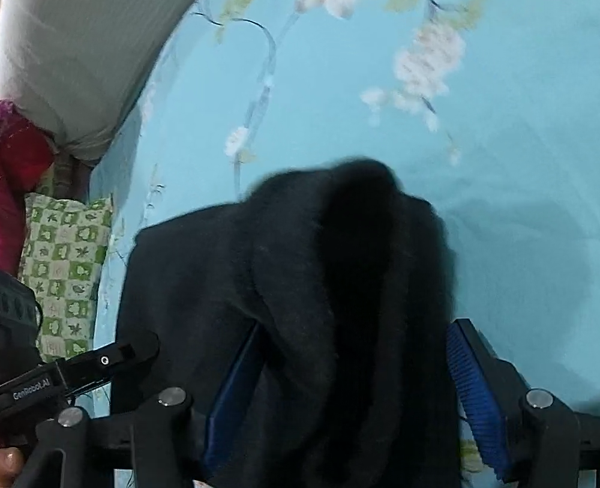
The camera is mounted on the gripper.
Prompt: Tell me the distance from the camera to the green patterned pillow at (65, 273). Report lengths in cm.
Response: 60.3

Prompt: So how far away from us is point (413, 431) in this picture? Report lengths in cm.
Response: 11.8

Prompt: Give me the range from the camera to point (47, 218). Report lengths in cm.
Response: 63.5

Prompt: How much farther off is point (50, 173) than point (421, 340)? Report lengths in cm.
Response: 56.0

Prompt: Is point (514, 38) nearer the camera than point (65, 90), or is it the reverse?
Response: point (514, 38)

